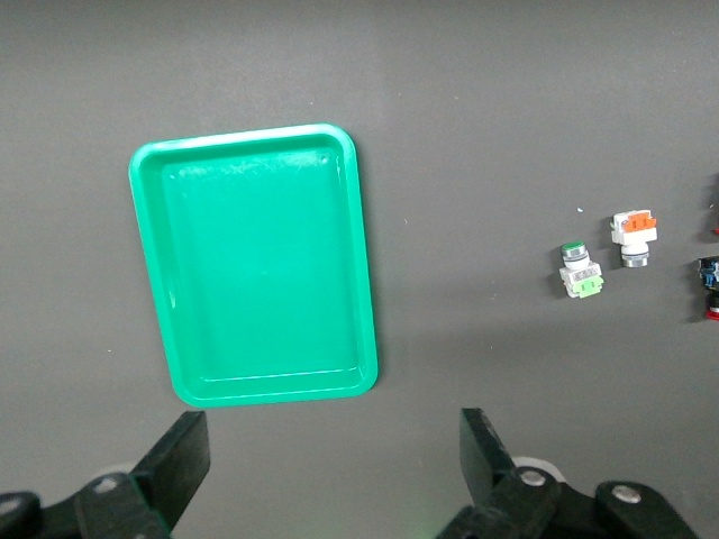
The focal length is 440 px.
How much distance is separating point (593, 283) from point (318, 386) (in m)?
0.36

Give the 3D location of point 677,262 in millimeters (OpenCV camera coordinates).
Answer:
(387, -15, 529)

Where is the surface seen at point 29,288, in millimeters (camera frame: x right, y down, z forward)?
(-434, 18, 562)

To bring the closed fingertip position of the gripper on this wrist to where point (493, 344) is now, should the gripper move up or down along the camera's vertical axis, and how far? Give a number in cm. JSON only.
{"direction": "down", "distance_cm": 2.8}

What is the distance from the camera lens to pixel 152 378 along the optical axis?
23.02 inches

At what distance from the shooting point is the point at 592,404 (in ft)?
1.88

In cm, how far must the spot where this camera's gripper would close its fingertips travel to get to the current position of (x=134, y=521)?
8.7

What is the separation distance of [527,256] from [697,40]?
0.29m

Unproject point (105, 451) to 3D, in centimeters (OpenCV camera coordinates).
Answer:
(-36.6, 25.2, 61.2)

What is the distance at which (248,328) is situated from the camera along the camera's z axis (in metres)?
0.56

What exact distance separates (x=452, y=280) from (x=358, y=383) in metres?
0.17

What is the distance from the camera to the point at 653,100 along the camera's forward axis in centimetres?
49.0

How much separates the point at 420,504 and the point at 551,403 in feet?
0.76

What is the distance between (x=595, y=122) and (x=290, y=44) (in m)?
0.36

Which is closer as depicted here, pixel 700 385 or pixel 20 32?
pixel 20 32

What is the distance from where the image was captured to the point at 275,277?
54.7 cm

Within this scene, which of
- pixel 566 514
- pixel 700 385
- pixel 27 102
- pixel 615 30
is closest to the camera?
pixel 566 514

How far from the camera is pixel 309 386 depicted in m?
0.56

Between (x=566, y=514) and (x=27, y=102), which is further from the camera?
(x=27, y=102)

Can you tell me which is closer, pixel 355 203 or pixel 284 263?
pixel 355 203

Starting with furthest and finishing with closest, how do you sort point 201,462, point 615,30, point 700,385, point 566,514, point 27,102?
point 700,385, point 27,102, point 615,30, point 201,462, point 566,514

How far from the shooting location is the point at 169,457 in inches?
4.79

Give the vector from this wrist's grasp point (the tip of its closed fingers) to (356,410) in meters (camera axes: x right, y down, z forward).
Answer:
(0.002, 0.121, 0.421)

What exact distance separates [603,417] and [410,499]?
0.941 ft

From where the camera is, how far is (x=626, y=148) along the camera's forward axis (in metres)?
0.50

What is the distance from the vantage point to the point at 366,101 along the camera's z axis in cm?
50.0

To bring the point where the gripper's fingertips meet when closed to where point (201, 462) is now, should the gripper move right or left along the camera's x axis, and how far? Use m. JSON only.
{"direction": "left", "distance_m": 0.044}
